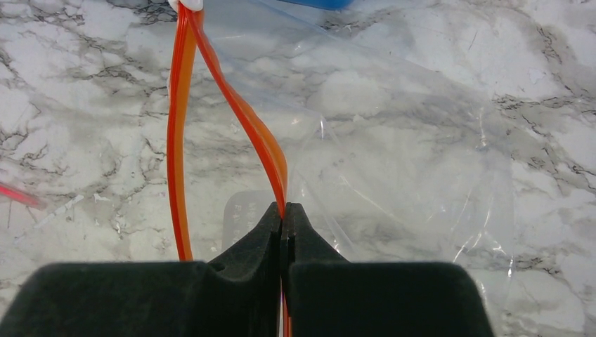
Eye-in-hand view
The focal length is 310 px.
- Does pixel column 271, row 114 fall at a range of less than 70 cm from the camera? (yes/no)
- yes
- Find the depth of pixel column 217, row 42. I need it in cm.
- 30.7 cm
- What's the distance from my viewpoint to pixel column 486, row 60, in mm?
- 295 mm
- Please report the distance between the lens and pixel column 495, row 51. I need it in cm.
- 29.5 cm
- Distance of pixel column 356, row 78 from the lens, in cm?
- 30.1 cm
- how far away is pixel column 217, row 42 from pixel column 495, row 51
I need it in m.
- 0.275 m
